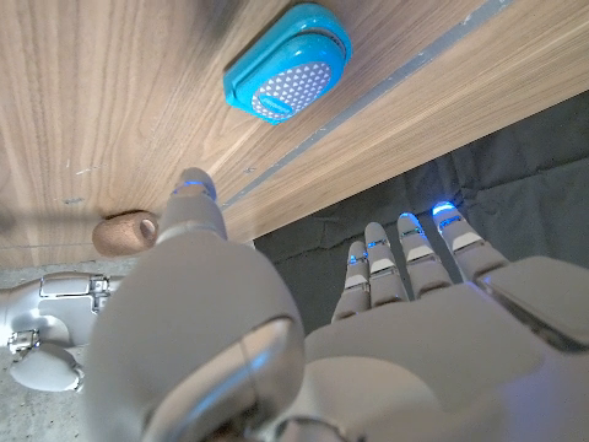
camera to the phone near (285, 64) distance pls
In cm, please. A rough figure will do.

17 cm.

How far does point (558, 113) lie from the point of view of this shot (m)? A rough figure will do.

0.40 m.

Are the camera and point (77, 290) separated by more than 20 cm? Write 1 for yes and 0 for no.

1

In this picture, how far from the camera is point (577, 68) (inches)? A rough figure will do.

11 in.

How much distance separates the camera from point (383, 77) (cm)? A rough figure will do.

24 cm.

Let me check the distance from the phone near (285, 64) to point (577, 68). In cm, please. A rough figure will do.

33 cm.

